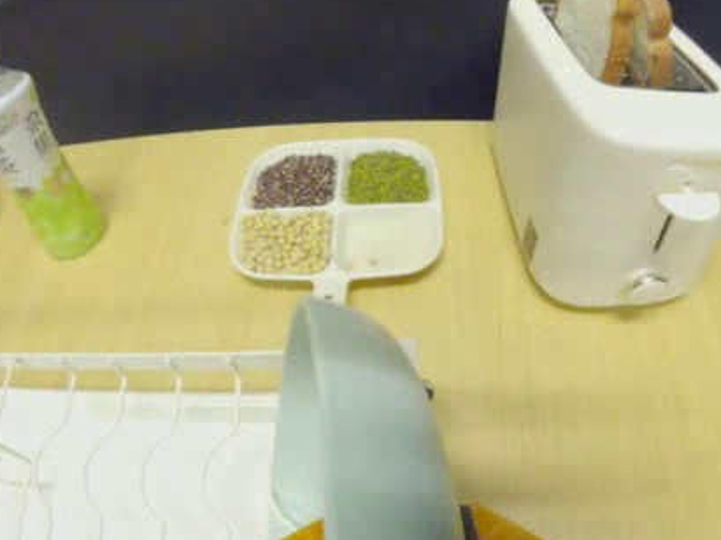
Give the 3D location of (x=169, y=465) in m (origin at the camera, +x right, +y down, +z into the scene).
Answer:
(-0.117, 0.131, 0.306)

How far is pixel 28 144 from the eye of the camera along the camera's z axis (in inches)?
14.01

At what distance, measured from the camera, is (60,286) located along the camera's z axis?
0.43m

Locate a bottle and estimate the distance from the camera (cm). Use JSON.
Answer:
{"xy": [27, 148], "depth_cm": 35.7}

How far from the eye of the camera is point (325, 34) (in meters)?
0.55

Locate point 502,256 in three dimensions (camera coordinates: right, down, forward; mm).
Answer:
(110, -12, 429)

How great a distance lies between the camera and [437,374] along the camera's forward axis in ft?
1.16

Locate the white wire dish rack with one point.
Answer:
(9,491)

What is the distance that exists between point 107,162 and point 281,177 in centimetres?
22.1

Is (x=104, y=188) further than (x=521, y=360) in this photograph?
Yes

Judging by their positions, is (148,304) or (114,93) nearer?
(148,304)

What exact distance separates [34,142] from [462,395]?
0.37m

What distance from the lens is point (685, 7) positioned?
1.625 feet

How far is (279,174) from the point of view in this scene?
0.51 m

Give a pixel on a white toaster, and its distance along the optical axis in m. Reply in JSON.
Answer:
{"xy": [627, 176], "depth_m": 0.282}

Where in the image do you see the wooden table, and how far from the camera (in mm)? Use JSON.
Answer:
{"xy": [676, 421], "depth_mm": 309}

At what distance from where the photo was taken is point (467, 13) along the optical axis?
52.5 centimetres

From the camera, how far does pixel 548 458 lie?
0.30 metres

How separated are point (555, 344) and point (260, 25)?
0.46 meters

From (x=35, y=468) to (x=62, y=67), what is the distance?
19.80 inches

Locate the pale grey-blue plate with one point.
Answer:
[376,530]
